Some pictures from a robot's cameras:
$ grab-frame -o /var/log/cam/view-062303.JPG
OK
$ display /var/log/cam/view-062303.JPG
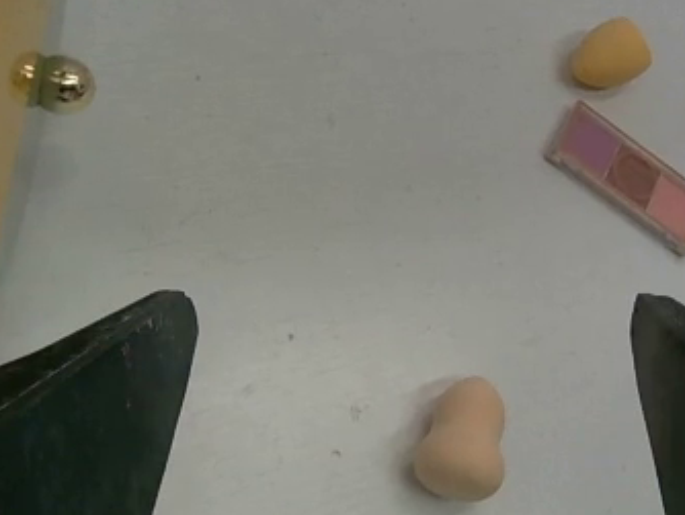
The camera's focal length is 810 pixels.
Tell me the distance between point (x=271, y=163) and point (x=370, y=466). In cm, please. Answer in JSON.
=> {"value_cm": 15.2}
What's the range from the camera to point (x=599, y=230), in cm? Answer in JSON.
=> {"value_cm": 45.1}
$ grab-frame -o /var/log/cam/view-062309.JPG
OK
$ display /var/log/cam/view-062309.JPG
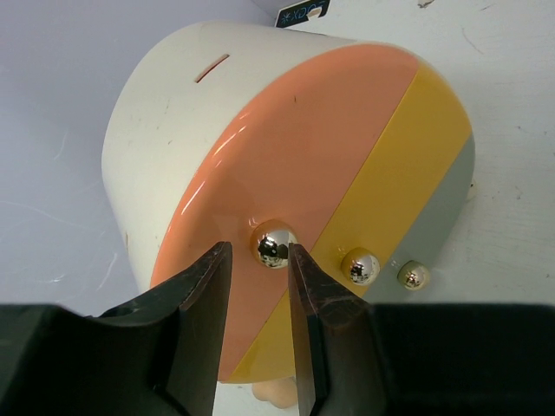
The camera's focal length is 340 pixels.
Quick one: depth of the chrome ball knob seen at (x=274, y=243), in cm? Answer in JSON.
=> {"value_cm": 15.7}
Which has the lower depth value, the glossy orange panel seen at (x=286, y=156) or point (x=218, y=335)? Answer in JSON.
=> {"value": "point (x=218, y=335)"}
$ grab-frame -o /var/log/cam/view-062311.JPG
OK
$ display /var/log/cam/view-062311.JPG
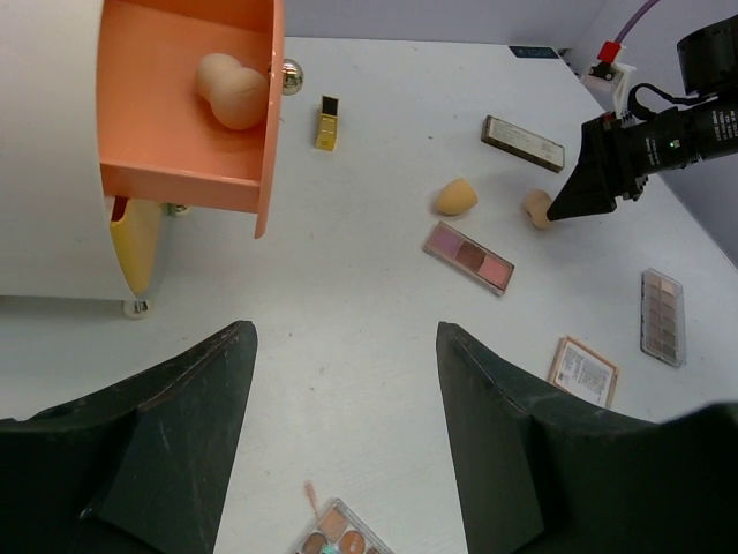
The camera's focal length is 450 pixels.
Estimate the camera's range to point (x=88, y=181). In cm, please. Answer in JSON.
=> {"value_cm": 22.7}
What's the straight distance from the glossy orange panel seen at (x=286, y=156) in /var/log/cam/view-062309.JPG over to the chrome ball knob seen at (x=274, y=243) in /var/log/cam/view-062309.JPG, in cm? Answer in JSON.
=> {"value_cm": 4.0}
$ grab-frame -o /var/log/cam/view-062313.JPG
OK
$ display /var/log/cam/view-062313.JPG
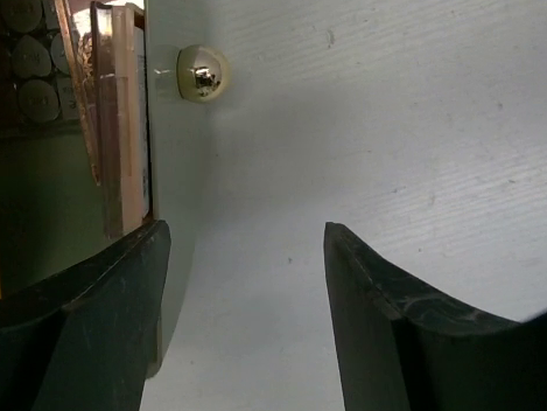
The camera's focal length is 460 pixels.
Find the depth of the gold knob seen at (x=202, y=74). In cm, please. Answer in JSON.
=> {"value_cm": 17.2}
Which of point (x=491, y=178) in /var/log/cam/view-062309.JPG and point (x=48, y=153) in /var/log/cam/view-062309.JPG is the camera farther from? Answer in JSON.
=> {"value": "point (x=48, y=153) in /var/log/cam/view-062309.JPG"}
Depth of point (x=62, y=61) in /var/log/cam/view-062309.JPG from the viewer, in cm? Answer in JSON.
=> {"value_cm": 41.2}
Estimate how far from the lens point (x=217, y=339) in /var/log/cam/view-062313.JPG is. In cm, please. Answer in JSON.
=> {"value_cm": 27.2}
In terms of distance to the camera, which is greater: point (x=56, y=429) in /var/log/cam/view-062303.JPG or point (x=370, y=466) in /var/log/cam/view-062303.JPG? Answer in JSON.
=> {"value": "point (x=370, y=466) in /var/log/cam/view-062303.JPG"}
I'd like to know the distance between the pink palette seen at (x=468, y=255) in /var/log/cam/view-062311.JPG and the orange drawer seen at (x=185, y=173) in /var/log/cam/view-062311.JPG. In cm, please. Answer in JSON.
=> {"value_cm": 36.5}
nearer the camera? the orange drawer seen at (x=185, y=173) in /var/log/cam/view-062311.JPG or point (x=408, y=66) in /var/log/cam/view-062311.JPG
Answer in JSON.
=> {"value": "orange drawer seen at (x=185, y=173) in /var/log/cam/view-062311.JPG"}
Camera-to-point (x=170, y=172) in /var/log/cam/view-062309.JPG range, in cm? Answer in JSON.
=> {"value_cm": 15.5}
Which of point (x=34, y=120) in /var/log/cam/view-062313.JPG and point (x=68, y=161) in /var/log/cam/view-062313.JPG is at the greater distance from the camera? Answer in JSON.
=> {"value": "point (x=68, y=161) in /var/log/cam/view-062313.JPG"}
